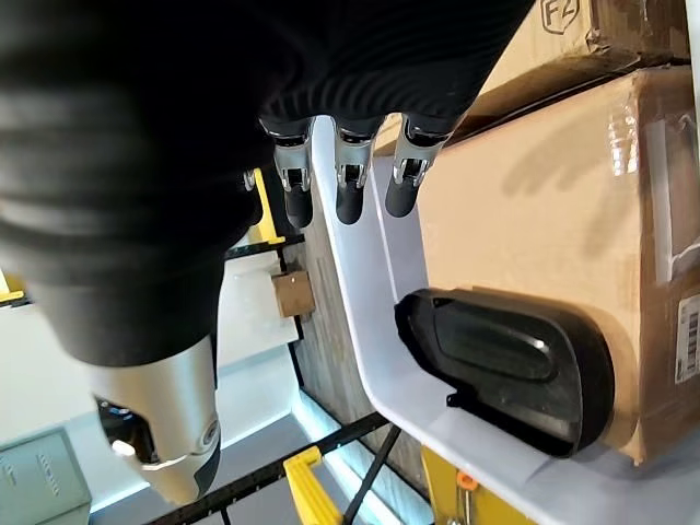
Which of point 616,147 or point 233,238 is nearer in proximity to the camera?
point 233,238

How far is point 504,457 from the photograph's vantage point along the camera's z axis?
13.65 inches

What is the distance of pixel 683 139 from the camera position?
22.6 cm

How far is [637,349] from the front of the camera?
254mm

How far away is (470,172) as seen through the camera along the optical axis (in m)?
0.333

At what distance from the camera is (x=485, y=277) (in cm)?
35.3

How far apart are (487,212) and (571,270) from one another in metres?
0.089

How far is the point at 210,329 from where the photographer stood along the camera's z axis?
0.231 ft

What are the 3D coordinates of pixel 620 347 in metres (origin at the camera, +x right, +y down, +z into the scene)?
(0.218, 0.050, 0.261)

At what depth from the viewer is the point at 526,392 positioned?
0.326m

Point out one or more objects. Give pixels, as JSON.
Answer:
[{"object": "pale box wall", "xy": [360, 316]}]

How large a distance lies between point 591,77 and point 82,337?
32.2 centimetres

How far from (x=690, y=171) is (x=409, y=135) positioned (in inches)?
9.89

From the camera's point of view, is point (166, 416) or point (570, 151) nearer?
point (166, 416)

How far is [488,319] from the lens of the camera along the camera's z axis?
332mm

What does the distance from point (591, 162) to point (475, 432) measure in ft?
0.943

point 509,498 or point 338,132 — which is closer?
point 338,132

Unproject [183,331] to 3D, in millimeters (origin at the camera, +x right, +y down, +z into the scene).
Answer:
(-27, 10, 64)
